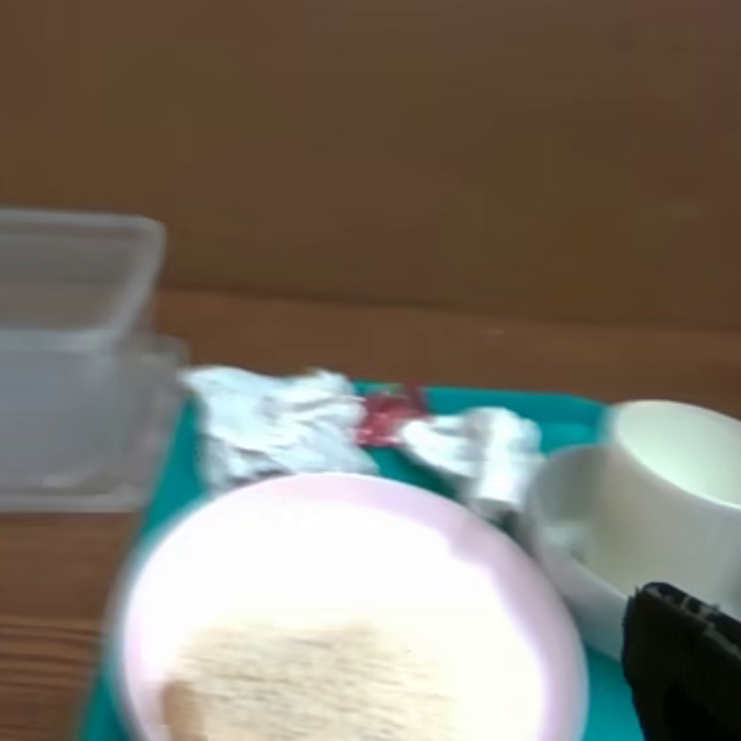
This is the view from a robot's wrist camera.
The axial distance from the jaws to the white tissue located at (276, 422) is 25.6 centimeters.
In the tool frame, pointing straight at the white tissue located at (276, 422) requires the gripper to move down.
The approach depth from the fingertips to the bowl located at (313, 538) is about 18.4 centimeters.
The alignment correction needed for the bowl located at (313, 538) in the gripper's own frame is 0.3 centimeters to the right and 14.2 centimeters down.
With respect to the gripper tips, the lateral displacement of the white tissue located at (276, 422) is 1.8 centimeters to the left.
